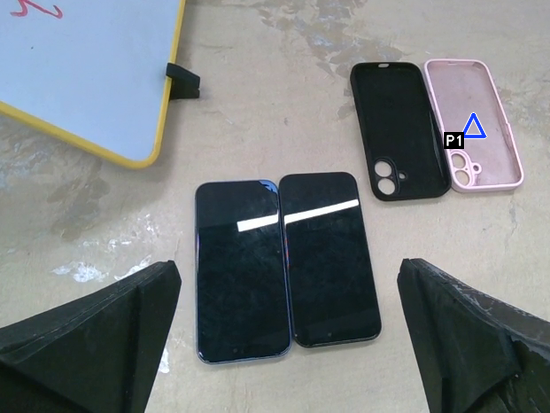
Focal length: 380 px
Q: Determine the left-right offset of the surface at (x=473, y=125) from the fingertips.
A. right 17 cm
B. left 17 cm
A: A.
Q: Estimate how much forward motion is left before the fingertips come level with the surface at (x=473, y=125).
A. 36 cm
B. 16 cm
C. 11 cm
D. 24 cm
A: D.
